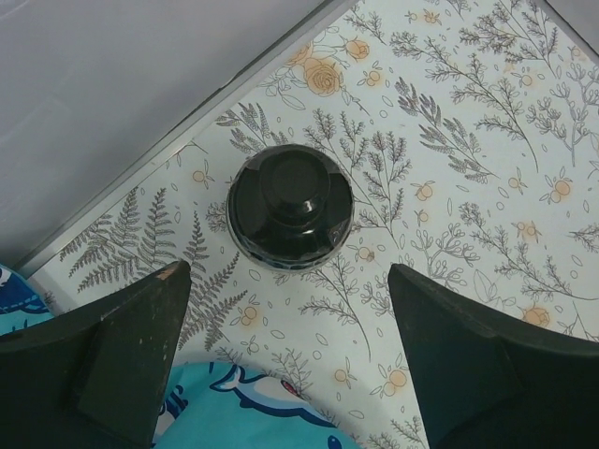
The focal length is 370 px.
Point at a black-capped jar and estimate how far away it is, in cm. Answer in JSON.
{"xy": [290, 200], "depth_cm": 13.1}
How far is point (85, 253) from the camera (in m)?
0.258
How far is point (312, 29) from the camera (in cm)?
29.5
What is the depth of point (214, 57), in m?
0.263
